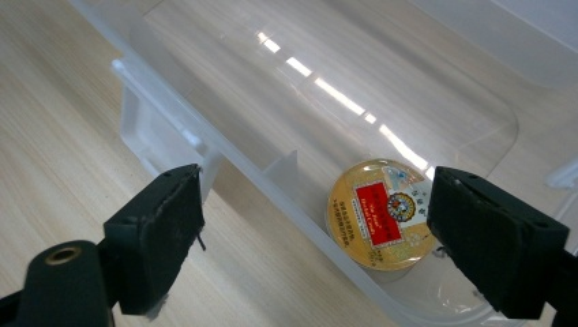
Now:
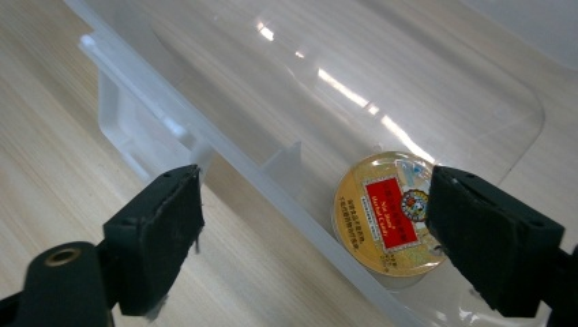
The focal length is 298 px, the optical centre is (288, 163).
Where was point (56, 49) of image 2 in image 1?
[76, 63]
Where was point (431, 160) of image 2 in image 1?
[416, 166]
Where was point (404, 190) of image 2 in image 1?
[390, 193]
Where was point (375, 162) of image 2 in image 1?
[366, 168]
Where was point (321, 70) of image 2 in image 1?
[319, 84]
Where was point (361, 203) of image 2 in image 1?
[352, 205]
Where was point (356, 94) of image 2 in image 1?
[350, 107]
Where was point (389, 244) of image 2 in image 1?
[376, 241]
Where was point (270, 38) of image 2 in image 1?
[272, 56]
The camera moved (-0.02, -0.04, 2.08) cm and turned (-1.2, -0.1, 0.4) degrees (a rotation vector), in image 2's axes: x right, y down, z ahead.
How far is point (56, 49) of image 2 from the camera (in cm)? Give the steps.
In image 1: (76, 63)
Lens distortion: small
With the camera's turn undone = (76, 63) rotated by (1.2, 0.1, -0.4) degrees = (75, 58)
Disparity in x = 75 − 56 = 19 px
Pixels from centre = 75 − 288 = -213 px
Depth = (focal length × move right − pixels from centre × move ahead) / disparity = (298 × (-0.02) − (-213) × 2.08) / 19 = (-5.96 − (-443.04)) / 19 = 437.08 / 19 = 23.0 cm
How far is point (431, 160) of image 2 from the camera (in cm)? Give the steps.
In image 1: (416, 166)
Lens distortion: small
With the camera's turn undone = (416, 166) rotated by (1.2, 0.1, -0.4) degrees = (417, 159)
Disparity in x = 417 − 431 = -14 px
Pixels from centre = 417 − 288 = 129 px
Depth = (focal length × move right − pixels from centre × move ahead) / disparity = (298 × (-0.02) − 129 × 2.08) / (-14) = (-5.96 − 268.32) / (-14) = -274.28 / (-14) = 19.6 cm
